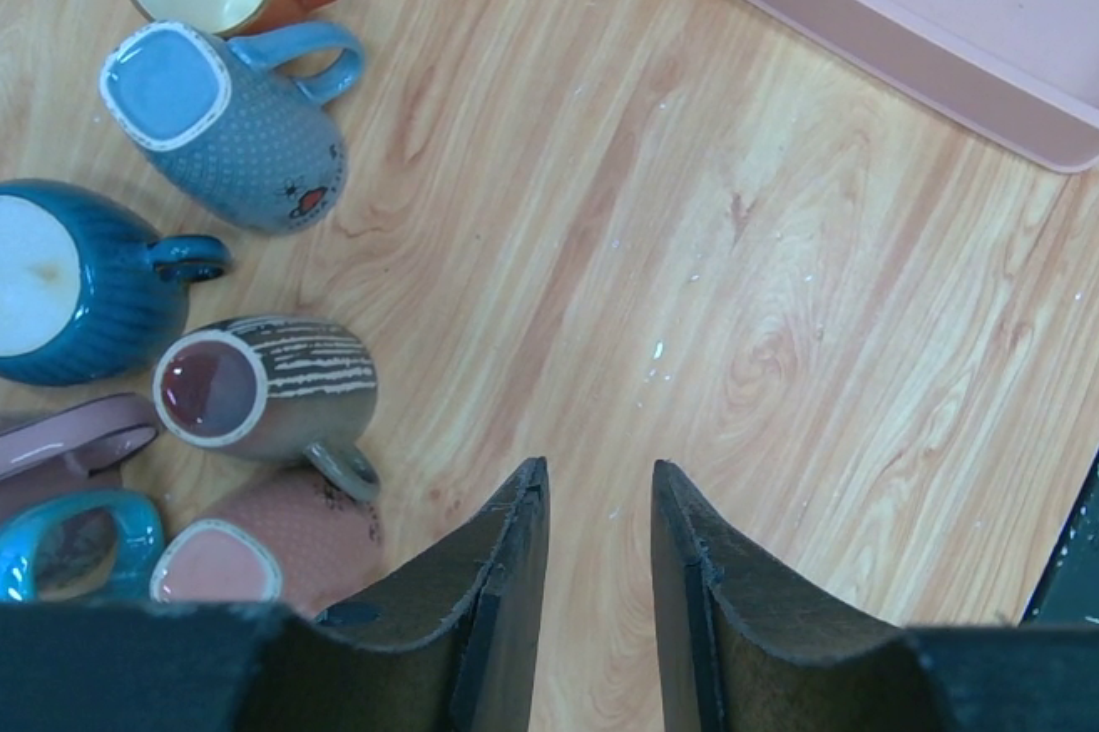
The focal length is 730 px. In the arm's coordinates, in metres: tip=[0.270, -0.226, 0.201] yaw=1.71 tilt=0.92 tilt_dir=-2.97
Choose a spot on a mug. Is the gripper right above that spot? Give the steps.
Mug: pixel (52, 276)
Spot straight below the gripper: (614, 441)
Gap right in the image ≈ -0.217 m
Gap up in the image ≈ 0.063 m
Image right, in the arm's axes = (cos(yaw), sin(yaw)) = (cos(1.71), sin(1.71)) = (-0.139, 0.990)
Image up, in the arm's axes = (-sin(yaw), cos(yaw)) = (-0.990, -0.139)
Move = gap right · image right + gap up · image up = -0.217 · (-0.139, 0.990) + 0.063 · (-0.990, -0.139) = (-0.032, -0.224) m
New position = tip + move = (0.270, -0.226) + (-0.032, -0.224) = (0.238, -0.450) m
Distance to move = √((-0.032)² + (-0.224)²) = 0.226 m
Lined up (within 0.02 m)? 0.226 ≥ 0.02, so no
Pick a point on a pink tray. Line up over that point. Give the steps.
Pink tray: pixel (1052, 62)
Spot straight below the gripper: (614, 441)
Gap right in the image ≈ 0.198 m
Gap up in the image ≈ 0.176 m
Image right, in the arm's axes = (cos(yaw), sin(yaw)) = (cos(1.71), sin(1.71)) = (-0.139, 0.990)
Image up, in the arm's axes = (-sin(yaw), cos(yaw)) = (-0.990, -0.139)
Move = gap right · image right + gap up · image up = 0.198 · (-0.139, 0.990) + 0.176 · (-0.990, -0.139) = (-0.202, 0.172) m
New position = tip + move = (0.270, -0.226) + (-0.202, 0.172) = (0.068, -0.054) m
Distance to move = √((-0.202)² + 0.172²) = 0.265 m
Already lined up (within 0.02 m)? 0.265 ≥ 0.02, so no
